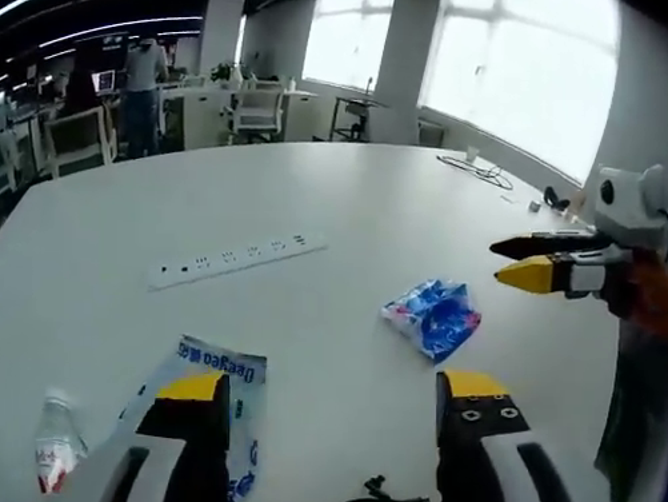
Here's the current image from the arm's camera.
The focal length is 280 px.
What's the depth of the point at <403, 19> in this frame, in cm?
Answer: 218.0 centimeters
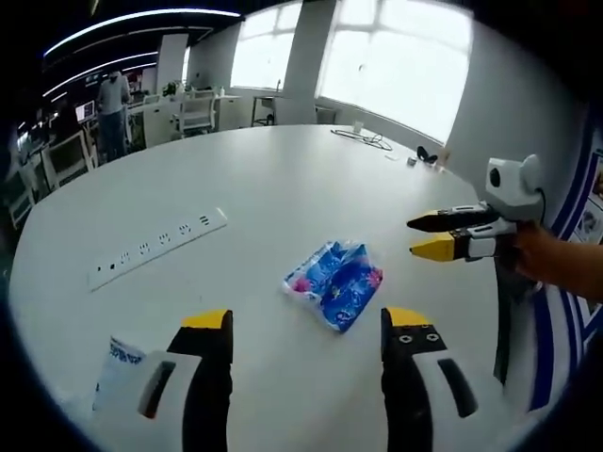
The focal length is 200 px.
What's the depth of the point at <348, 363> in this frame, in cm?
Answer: 18.8 centimeters
